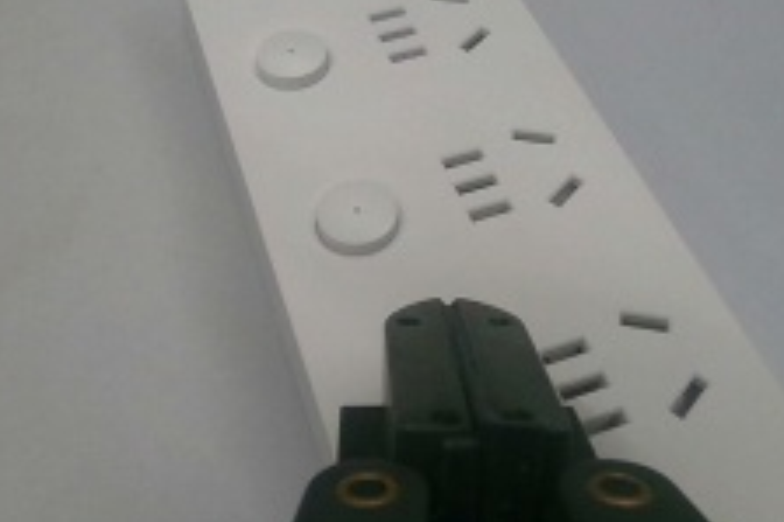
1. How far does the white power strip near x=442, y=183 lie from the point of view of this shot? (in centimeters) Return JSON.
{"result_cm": 13.4}
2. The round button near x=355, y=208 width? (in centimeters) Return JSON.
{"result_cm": 1.4}
